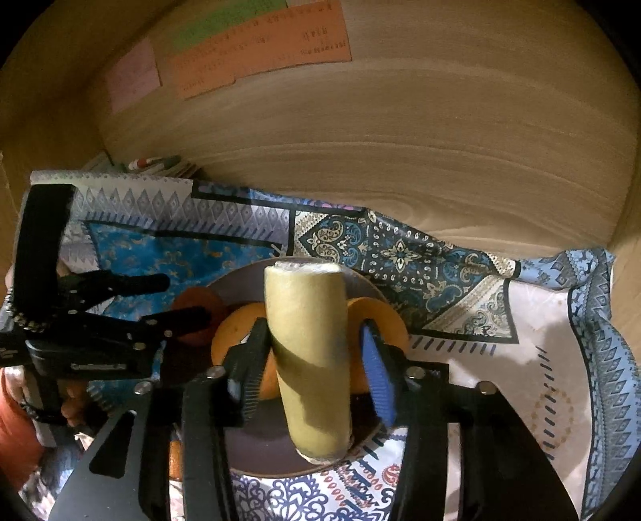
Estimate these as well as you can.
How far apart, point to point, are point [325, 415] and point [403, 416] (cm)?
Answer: Approx. 5.5 cm.
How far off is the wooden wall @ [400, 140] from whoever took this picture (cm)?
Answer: Approx. 18.7 cm.
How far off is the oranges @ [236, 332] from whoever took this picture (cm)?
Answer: Approx. 14.0 cm.
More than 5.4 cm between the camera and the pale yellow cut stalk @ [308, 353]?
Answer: Yes.
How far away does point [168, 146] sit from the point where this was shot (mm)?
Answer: Approx. 278 mm.
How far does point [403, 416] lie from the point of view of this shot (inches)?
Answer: Approx. 2.4 in.
